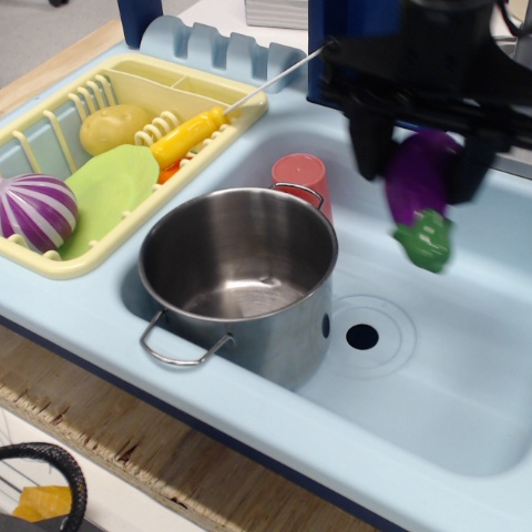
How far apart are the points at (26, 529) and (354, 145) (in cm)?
21.2
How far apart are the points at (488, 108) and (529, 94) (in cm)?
1.8
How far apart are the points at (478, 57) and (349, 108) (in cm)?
5.7
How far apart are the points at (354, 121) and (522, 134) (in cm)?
7.2
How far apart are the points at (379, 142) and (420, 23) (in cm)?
7.2
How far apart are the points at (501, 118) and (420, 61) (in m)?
0.043
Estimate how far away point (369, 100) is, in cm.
28.9
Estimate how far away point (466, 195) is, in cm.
31.0
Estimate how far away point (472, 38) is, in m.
0.246
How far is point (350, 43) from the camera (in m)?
0.287
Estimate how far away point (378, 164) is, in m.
0.325
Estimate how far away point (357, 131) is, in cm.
30.2
